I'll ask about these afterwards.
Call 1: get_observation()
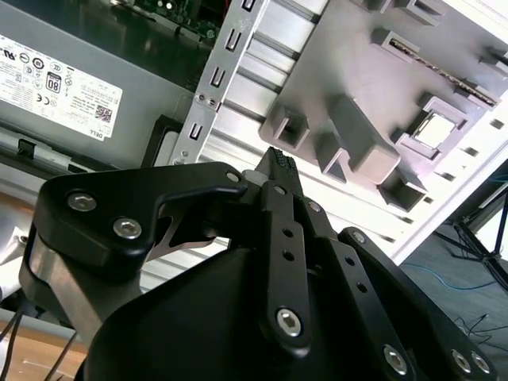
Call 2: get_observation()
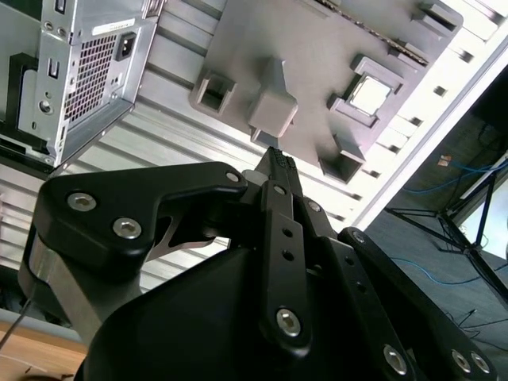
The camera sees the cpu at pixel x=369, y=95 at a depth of 33.4cm.
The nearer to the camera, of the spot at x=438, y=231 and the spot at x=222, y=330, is the spot at x=222, y=330.
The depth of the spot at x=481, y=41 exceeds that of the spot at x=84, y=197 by 24.4cm.
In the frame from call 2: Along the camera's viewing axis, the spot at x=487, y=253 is 146.2cm out.
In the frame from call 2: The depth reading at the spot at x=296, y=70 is 33.6cm.
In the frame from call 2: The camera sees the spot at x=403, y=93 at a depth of 34.4cm.
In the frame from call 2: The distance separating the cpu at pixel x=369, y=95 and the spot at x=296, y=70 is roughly 8.2cm.
